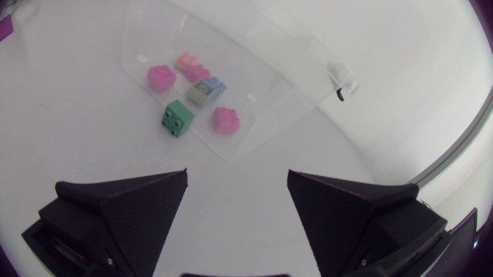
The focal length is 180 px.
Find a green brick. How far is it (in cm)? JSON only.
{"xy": [177, 116], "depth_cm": 19.6}
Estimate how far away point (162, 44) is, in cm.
17.1
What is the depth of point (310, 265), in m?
0.190
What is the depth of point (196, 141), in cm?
22.5
